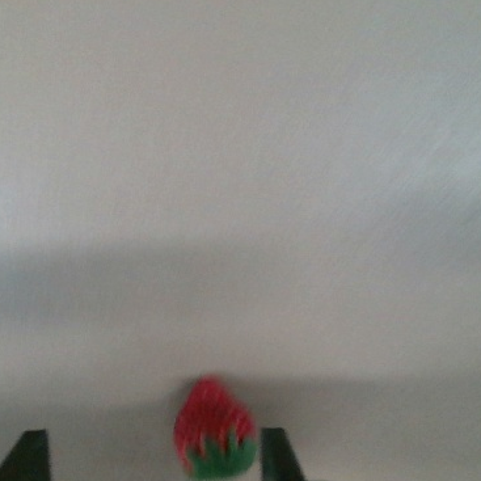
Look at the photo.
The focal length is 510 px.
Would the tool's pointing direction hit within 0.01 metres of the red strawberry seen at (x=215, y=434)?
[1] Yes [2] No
2
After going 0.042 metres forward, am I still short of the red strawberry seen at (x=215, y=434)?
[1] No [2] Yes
1
